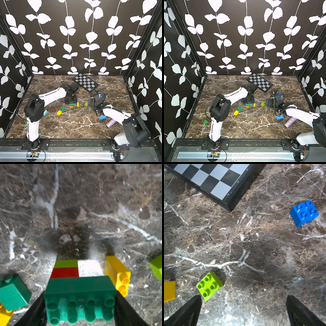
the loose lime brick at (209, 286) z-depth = 15.2 centimeters
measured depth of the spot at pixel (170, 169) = 22.7 centimeters
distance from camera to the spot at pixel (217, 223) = 20.3 centimeters
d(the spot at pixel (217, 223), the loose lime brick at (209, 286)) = 12.0 centimeters
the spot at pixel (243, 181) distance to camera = 18.6 centimeters
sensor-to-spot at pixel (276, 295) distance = 15.5 centimeters
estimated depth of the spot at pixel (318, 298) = 14.7 centimeters
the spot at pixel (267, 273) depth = 16.6 centimeters
